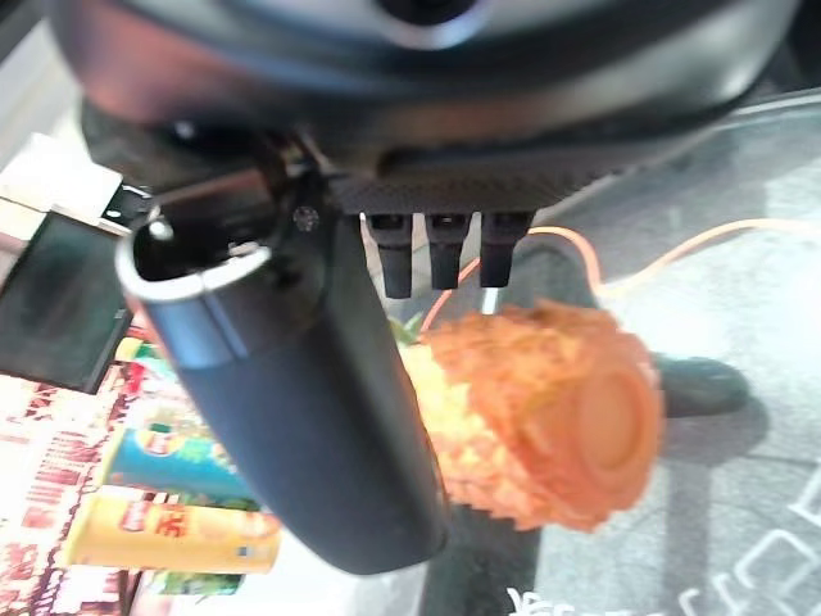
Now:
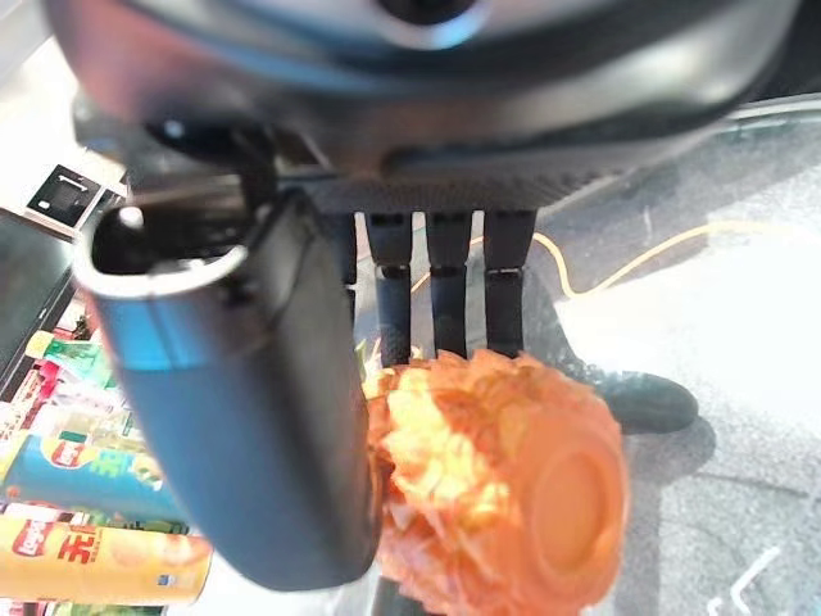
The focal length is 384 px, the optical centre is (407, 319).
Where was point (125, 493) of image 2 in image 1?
[208, 476]
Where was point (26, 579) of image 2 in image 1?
[131, 551]
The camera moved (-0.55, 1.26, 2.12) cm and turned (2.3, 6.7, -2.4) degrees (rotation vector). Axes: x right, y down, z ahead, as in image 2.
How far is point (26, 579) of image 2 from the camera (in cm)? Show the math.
In image 1: (131, 551)
Lens distortion: too large to triangulate
Depth ≈ 30.4 cm
